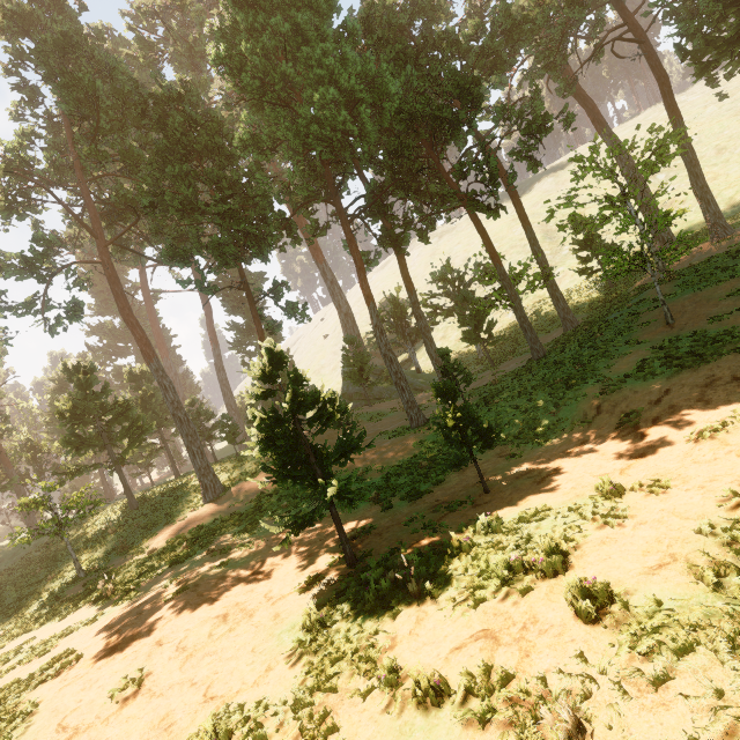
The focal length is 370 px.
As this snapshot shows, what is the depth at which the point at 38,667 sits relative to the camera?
10188mm

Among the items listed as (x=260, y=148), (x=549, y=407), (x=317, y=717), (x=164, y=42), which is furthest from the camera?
(x=164, y=42)

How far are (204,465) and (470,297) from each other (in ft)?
70.1

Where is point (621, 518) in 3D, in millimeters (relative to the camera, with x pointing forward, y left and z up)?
(6906, -4694, -2773)

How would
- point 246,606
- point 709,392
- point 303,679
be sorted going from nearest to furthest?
point 303,679
point 246,606
point 709,392

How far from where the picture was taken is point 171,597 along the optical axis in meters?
11.3

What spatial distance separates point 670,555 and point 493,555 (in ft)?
9.96

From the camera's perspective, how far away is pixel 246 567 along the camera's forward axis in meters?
12.4

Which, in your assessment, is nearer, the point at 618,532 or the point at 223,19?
the point at 618,532

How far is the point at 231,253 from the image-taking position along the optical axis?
65.0ft

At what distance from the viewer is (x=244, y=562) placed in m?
12.9

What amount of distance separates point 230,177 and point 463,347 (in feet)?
86.7

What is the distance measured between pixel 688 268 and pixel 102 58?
3602 centimetres

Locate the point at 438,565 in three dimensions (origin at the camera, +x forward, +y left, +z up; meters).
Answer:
(8.11, -1.51, -4.30)

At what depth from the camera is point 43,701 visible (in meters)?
8.00

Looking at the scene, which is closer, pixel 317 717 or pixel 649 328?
pixel 317 717

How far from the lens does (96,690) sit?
7770 millimetres

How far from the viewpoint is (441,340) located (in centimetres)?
4344

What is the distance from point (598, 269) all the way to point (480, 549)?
29258mm

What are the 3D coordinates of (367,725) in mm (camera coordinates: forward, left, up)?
(5051, 39, -4853)

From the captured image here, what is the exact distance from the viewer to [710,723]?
3445 mm

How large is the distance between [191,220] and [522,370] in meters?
21.1
